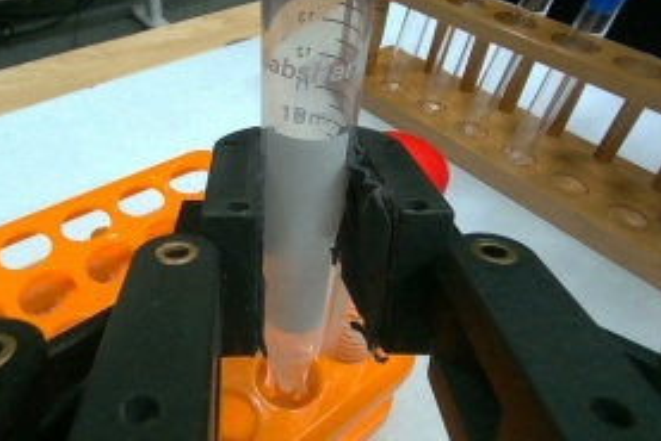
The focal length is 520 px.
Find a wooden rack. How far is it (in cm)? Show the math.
Position in the image: (619, 206)
Edge pixels: (516, 198), (612, 41)
Apparent span = sqrt((612 - 516)**2 + (198 - 41)**2) = 184 px
Real span ~ 8.9 cm
Depth = focal length * real span / apparent span = 520 * 8.9 / 184 = 25.2 cm
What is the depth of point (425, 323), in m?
0.07
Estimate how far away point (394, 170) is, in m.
0.08
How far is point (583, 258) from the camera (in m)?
0.25
